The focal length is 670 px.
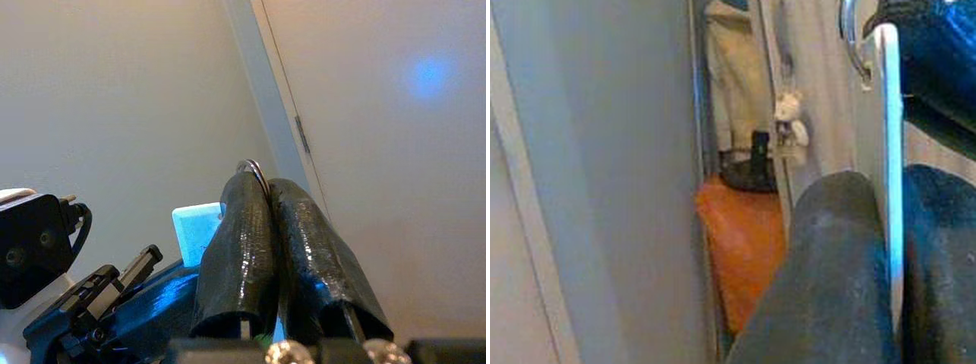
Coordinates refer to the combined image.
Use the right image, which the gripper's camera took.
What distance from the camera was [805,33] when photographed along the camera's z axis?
36.18 inches

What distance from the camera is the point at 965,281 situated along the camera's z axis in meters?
0.067

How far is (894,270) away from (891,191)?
0.45 inches

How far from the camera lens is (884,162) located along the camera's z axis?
8.3cm

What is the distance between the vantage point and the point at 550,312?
1.029 meters

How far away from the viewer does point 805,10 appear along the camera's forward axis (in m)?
0.909

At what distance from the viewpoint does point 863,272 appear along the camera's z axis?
0.227 feet

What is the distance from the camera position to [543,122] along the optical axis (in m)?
1.012

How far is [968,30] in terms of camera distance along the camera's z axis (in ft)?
0.282

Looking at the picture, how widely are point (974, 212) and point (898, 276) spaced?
2.0cm

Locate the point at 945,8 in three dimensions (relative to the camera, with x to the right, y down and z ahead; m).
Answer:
(0.030, -0.024, 0.090)

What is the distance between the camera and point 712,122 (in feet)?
4.289

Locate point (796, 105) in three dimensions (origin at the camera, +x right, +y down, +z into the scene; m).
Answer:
(0.091, -0.109, 0.944)

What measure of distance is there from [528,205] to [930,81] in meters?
0.959

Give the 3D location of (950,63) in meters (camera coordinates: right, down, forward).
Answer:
(0.029, -0.016, 0.086)
